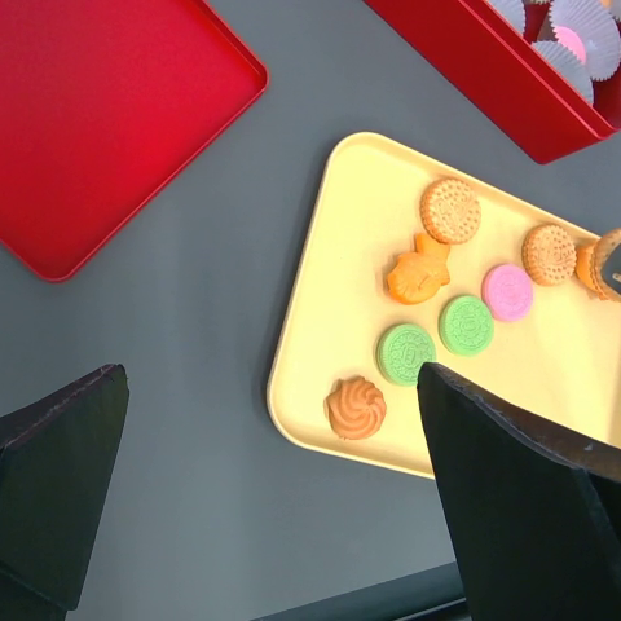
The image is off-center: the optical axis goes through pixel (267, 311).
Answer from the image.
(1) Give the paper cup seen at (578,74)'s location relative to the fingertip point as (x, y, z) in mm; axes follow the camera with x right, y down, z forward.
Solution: (243, -205, 243)
